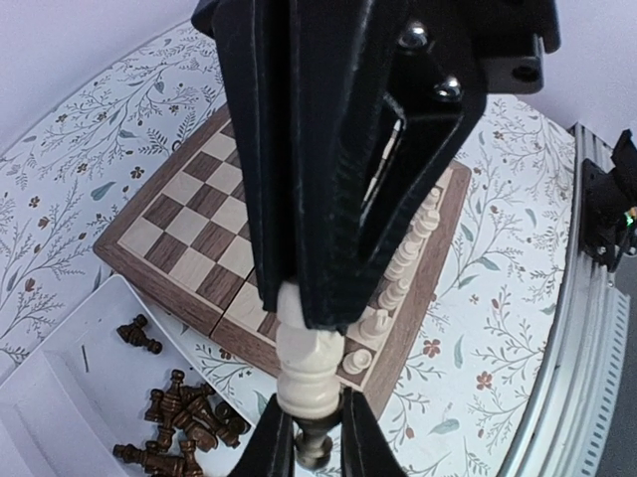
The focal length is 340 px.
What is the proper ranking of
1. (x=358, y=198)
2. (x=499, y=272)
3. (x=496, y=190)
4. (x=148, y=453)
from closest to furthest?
(x=358, y=198)
(x=148, y=453)
(x=499, y=272)
(x=496, y=190)

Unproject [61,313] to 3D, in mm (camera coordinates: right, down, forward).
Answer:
(-243, 76, 255)

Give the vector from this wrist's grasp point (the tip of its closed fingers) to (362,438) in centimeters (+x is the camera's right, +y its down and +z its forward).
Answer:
(1.0, -0.6, -2.8)

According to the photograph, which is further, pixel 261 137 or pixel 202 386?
pixel 202 386

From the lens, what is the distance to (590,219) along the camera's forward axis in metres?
0.366

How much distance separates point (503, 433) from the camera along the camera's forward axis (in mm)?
242

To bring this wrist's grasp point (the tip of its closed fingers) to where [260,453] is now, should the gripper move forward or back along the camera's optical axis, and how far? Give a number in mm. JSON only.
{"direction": "back", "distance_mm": 33}

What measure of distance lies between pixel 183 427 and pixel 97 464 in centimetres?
9.5

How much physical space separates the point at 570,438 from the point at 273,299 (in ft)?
1.219

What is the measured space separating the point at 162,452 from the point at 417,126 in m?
0.276

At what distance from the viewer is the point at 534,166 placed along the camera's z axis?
1.350 ft

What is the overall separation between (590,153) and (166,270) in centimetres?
66.3

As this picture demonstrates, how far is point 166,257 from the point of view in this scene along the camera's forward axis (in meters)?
0.269

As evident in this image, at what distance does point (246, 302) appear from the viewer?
0.848 feet

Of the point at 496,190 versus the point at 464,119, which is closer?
the point at 464,119

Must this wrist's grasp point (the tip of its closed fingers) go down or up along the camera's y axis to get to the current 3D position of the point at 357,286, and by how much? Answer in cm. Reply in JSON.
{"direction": "up", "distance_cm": 4.0}

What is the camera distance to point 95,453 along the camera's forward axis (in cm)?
20.1

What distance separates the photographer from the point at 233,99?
72 mm

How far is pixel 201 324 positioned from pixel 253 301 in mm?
45

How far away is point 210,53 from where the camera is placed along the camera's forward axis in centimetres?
45.5

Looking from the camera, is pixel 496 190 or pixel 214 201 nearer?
pixel 214 201

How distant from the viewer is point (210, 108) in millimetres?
394

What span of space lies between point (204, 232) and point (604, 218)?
0.510 meters

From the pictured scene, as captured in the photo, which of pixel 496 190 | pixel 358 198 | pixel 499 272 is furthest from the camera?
pixel 496 190

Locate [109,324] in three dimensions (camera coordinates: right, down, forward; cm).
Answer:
(-18.3, 8.0, 25.6)

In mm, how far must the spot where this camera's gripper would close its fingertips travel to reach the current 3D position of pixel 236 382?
183

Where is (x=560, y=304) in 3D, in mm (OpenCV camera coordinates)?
(277, 80, 311)
